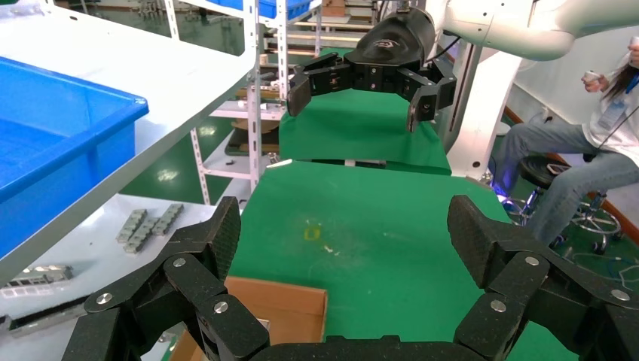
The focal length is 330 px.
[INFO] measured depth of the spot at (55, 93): 0.355 m
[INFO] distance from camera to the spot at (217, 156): 1.812 m
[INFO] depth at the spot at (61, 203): 0.274 m
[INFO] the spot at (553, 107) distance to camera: 2.880 m
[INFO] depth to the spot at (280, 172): 0.870 m
